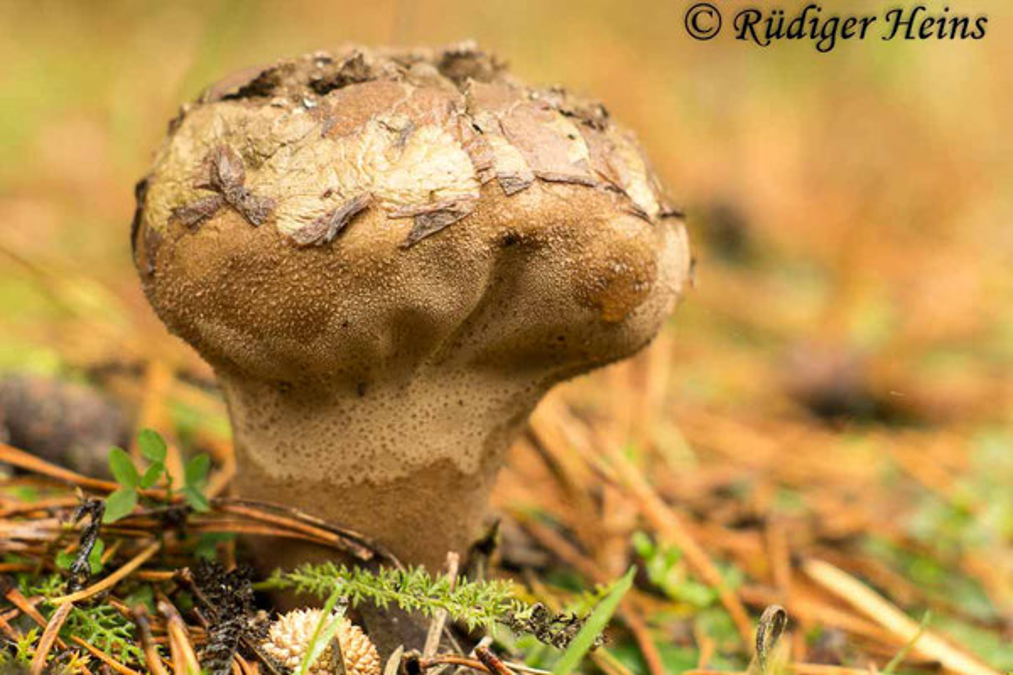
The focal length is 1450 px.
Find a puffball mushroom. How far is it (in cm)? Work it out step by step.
Pixel: (400, 272)
Opposite edges: (157, 313), (684, 232)
Size in the image = sqrt((684 - 157)^2 + (313 - 232)^2) = 533 px
True size: about 7.3 cm
Distance = focal length * true size / size in the image = 1450 * 7.3 / 533 = 19.9 cm
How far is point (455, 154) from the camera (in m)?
0.189
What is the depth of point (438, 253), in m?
0.189
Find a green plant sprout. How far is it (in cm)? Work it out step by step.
Pixel: (152, 476)
Opposite edges: (117, 481), (210, 469)
Size in the image = sqrt((210 - 117)^2 + (481 - 469)^2) = 94 px
True size: about 1.4 cm
Distance = focal length * true size / size in the image = 1450 * 1.4 / 94 = 21.6 cm
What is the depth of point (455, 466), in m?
0.215
